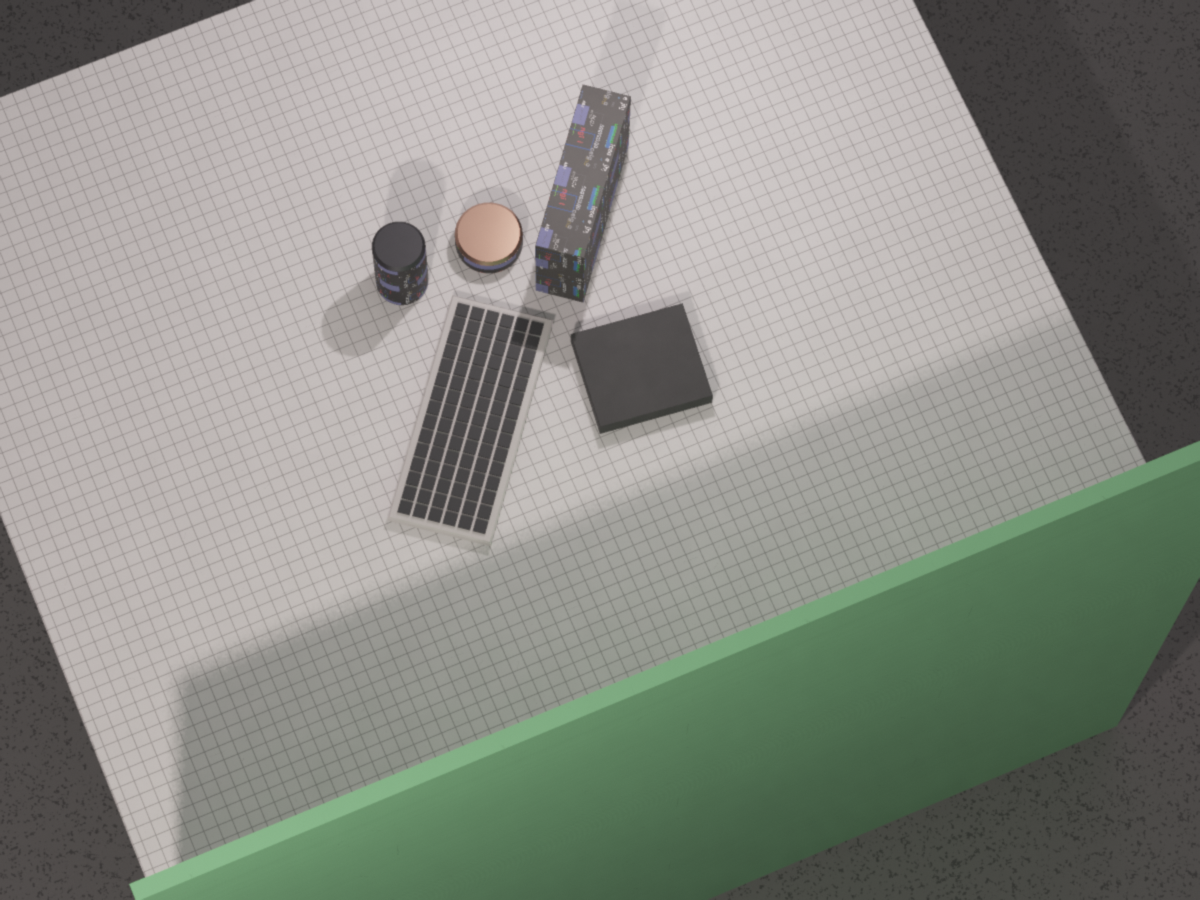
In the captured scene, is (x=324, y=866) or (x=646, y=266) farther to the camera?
(x=646, y=266)

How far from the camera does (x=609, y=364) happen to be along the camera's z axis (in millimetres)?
4643

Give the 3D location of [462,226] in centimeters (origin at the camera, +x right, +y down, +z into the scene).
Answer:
(-17.1, -27.8, 469.1)

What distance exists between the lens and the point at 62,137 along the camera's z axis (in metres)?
4.76

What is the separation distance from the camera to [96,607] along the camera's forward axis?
4.56 metres

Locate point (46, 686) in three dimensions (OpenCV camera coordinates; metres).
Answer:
(-0.782, 0.334, 5.329)

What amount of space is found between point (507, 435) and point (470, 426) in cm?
4.7

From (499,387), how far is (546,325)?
0.10 m

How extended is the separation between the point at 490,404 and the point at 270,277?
1.068 ft

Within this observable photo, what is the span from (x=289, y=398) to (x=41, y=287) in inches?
13.56

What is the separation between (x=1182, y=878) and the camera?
5.26 m

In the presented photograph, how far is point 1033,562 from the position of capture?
13.806 feet

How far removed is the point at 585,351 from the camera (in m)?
4.65

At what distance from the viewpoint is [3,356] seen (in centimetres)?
466.5

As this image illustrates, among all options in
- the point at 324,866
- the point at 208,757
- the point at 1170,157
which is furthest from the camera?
the point at 1170,157

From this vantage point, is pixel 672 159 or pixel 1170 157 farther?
pixel 1170 157

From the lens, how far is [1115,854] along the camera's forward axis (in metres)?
5.27

